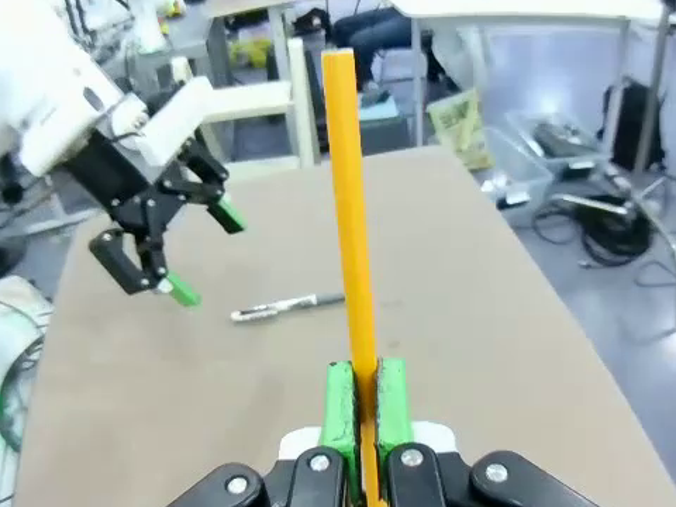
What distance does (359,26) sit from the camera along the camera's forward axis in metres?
2.738

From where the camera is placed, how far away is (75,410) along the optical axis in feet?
1.504

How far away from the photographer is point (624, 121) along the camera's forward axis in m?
2.152

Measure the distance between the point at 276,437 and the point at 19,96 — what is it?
351 mm

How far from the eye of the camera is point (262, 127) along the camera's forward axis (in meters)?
2.899

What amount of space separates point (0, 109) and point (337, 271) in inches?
15.23

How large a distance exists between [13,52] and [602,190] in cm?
217.8

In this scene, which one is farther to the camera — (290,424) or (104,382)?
(104,382)

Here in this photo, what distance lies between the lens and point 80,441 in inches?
16.92

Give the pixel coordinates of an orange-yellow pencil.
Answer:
(351, 285)

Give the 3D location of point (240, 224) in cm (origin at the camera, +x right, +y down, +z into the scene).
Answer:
(-9.3, -2.8, 47.7)

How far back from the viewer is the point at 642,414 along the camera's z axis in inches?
49.46

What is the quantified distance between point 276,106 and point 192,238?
0.925 metres

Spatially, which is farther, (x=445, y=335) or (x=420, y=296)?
(x=420, y=296)

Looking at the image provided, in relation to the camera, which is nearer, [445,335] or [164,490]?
[164,490]

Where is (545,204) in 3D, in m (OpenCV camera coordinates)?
(0.868, -0.211, 2.012)

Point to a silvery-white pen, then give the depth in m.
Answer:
(286, 306), 0.532 m

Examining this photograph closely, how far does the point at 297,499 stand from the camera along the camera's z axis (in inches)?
3.43

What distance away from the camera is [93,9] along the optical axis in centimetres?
193.8
